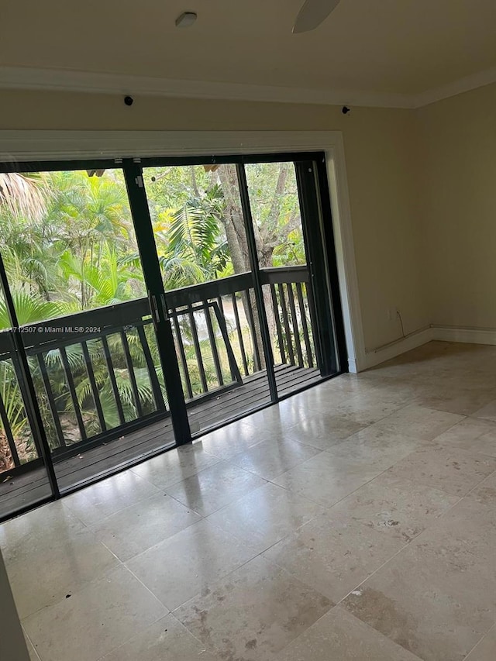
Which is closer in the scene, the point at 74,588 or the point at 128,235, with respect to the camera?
the point at 74,588

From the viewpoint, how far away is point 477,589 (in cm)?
180

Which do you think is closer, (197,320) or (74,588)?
(74,588)

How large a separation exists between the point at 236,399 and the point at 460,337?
249 cm

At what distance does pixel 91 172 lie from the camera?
301 cm

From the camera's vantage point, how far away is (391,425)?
3289mm

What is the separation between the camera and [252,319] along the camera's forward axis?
4.21 meters

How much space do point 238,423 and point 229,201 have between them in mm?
1726

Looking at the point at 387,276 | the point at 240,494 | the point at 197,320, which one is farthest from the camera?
the point at 387,276

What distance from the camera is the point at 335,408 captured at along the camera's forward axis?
3738mm

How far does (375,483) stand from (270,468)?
643 mm

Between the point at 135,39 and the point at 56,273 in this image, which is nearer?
the point at 135,39

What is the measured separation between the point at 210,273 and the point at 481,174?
2726mm

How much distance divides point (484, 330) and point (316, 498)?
3.12m

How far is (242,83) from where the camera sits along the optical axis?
3410 mm

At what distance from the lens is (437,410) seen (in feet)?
11.2

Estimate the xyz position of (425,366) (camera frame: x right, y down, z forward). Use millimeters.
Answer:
(1602, 329, 4383)

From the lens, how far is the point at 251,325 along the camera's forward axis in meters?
4.21

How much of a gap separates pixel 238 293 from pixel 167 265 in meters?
0.81

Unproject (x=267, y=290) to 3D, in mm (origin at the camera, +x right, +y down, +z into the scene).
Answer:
(173, -353, 4250)

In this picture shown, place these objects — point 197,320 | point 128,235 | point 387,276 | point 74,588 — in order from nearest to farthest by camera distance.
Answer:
point 74,588, point 128,235, point 197,320, point 387,276

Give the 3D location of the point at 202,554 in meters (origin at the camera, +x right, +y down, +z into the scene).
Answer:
(-0.21, 1.03, 2.24)

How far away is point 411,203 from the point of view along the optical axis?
486 cm
